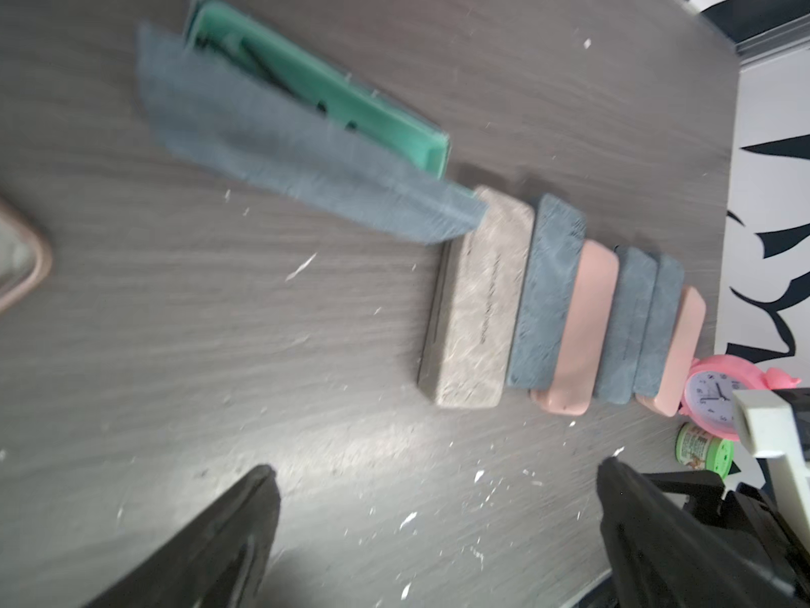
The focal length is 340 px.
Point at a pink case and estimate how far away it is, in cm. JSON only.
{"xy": [568, 395], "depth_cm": 33.6}
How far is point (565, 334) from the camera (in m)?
0.33
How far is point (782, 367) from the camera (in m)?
0.56
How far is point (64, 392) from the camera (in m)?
0.17
